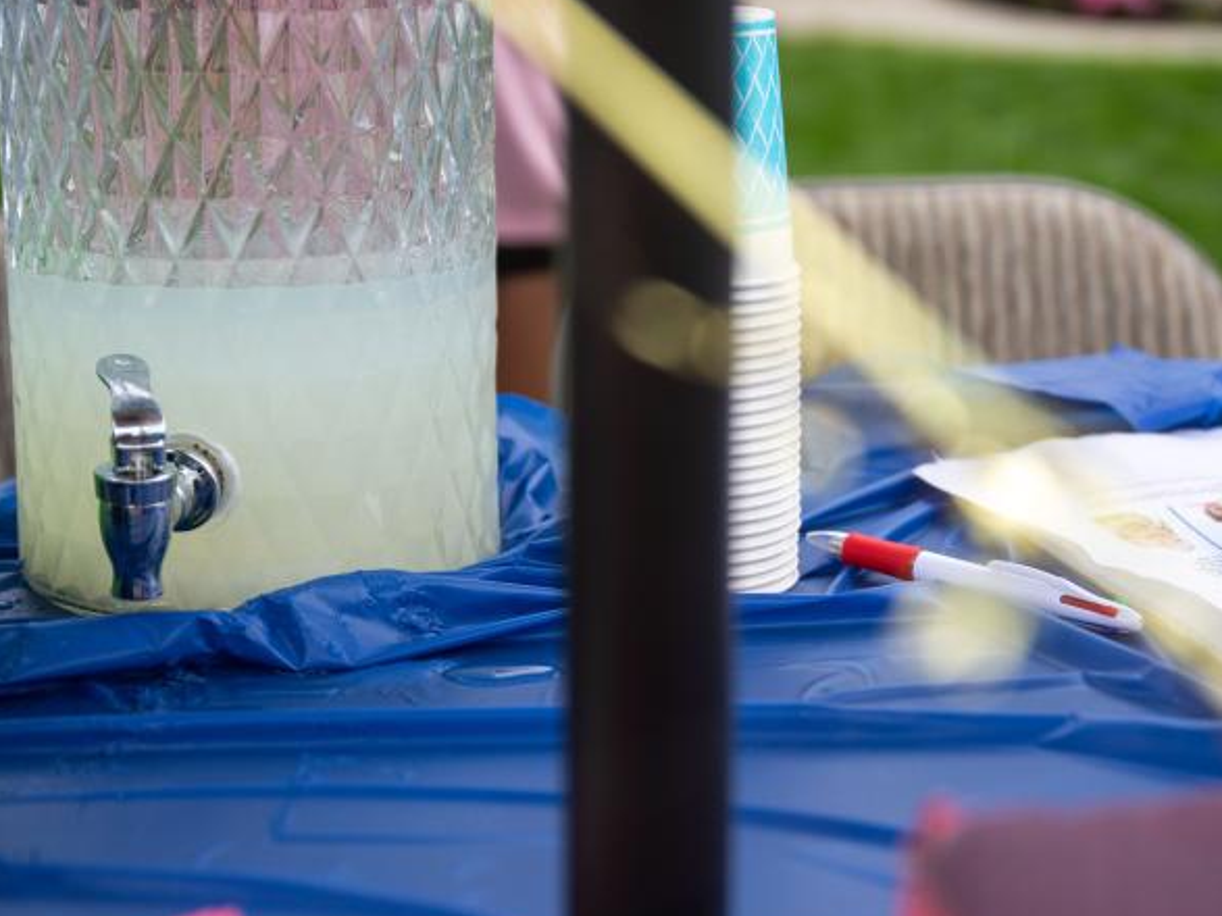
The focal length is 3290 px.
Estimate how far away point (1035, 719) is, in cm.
101.3
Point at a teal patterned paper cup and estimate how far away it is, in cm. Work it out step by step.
Pixel: (758, 123)
Endpoints: (750, 5), (762, 234)
Size in the image = √((762 − 750)² + (234 − 5)²) = 229 px
Actual size ≈ 7.6 cm
Distance from the camera = focal length × actual size ÷ size in the image = 3290 × 7.6 ÷ 229 = 109.2 cm
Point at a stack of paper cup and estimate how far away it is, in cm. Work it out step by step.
Pixel: (762, 323)
Endpoints: (758, 11), (767, 590)
Size in the image = √((767 − 758)² + (590 − 11)²) = 579 px
Actual size ≈ 19.1 cm
Distance from the camera = focal length × actual size ÷ size in the image = 3290 × 19.1 ÷ 579 = 108.5 cm
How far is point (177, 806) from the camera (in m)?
0.97
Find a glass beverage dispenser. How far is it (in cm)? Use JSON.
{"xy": [244, 165], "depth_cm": 104.5}
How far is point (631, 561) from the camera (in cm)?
79.8
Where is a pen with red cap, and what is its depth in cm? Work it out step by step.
Pixel: (981, 579)
Endpoints: (806, 533), (1143, 621)
Size in the image = √((1143 − 806)² + (621 − 533)²) = 348 px
Actual size ≈ 11.8 cm
Distance from the camera = focal length × actual size ÷ size in the image = 3290 × 11.8 ÷ 348 = 111.6 cm
